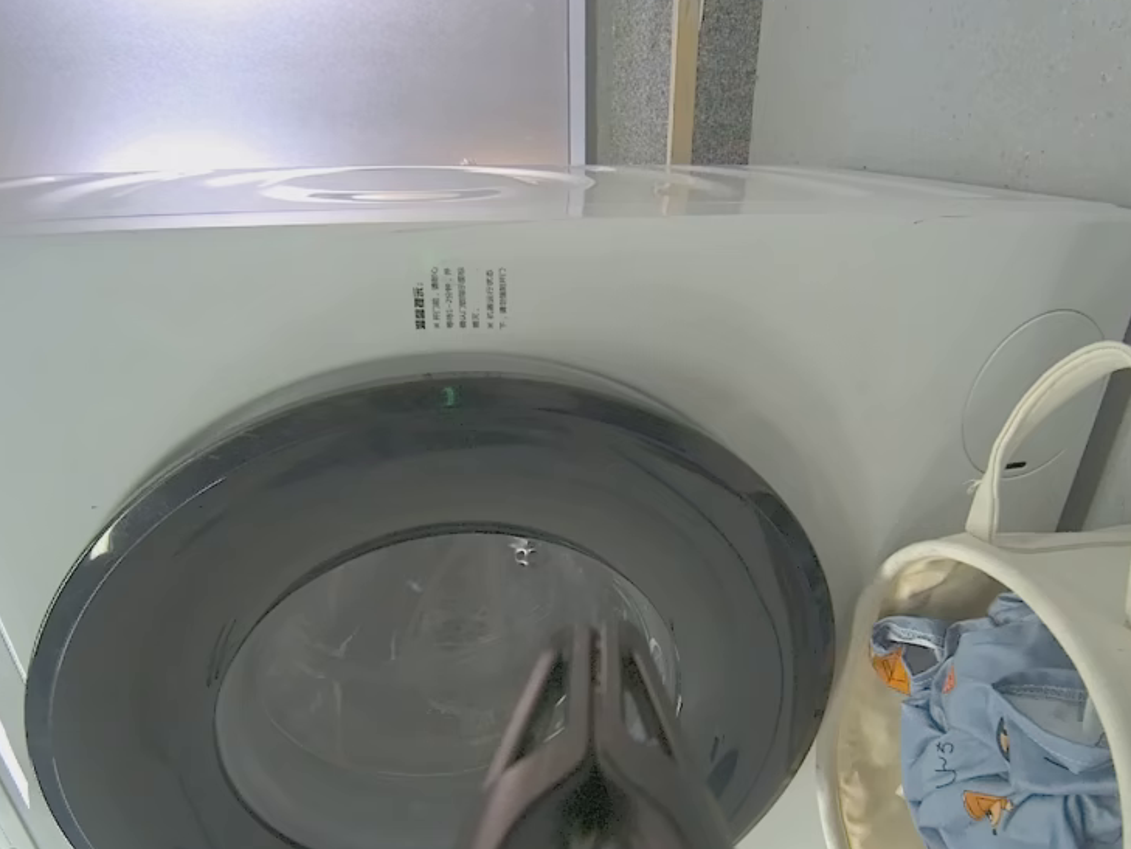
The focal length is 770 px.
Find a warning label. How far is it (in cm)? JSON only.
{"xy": [458, 292], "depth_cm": 35.2}
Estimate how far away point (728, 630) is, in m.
0.449
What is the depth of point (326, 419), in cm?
32.4
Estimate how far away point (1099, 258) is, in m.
0.424
